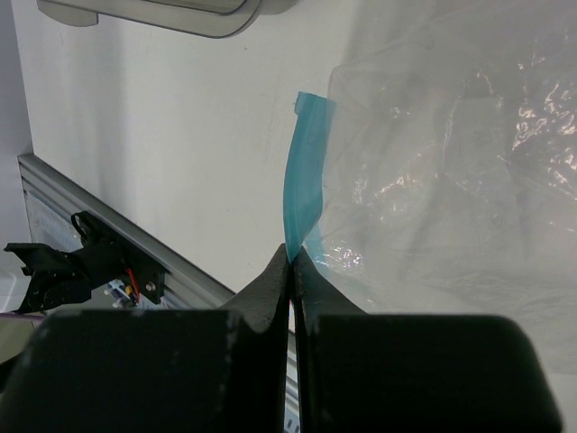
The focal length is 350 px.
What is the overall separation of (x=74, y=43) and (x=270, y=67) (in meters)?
0.323

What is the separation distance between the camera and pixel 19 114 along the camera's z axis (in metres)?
0.609

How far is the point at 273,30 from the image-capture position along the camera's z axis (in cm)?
29.9

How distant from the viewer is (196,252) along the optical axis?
17.46 inches

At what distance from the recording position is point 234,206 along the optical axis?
38.3cm

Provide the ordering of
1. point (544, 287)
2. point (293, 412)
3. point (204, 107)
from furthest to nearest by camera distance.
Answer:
point (204, 107)
point (544, 287)
point (293, 412)

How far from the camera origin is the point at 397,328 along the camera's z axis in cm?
3.2

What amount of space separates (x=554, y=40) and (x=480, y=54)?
0.128ft

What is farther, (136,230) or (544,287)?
(136,230)

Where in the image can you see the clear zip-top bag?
[451, 135]

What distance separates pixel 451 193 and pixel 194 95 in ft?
0.885

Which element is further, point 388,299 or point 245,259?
point 245,259

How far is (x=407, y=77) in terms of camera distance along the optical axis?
25.3cm

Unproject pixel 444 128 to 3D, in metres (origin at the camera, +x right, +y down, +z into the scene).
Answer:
(0.109, -0.059, 0.250)

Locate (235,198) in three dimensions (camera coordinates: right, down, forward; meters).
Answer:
(-0.061, -0.014, 0.379)

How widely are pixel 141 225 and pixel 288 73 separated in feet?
1.046

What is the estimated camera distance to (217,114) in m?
0.358

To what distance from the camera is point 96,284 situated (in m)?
0.491
